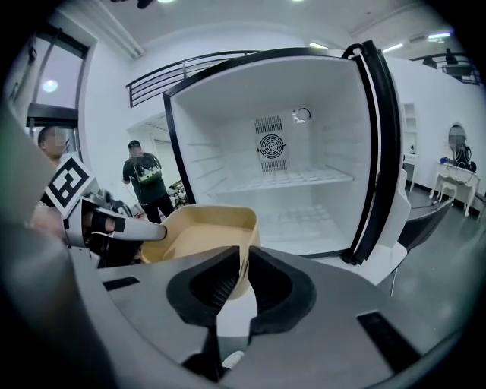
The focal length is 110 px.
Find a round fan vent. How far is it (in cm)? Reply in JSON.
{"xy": [272, 145], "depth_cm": 35.7}
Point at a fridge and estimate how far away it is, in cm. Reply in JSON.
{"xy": [292, 135], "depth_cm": 34.3}
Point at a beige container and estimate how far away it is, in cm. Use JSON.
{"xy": [196, 229], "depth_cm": 18.8}
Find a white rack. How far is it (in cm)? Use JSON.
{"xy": [304, 177], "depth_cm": 26.7}
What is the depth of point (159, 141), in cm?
340.8
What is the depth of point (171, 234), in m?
0.17
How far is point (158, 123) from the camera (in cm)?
250.0
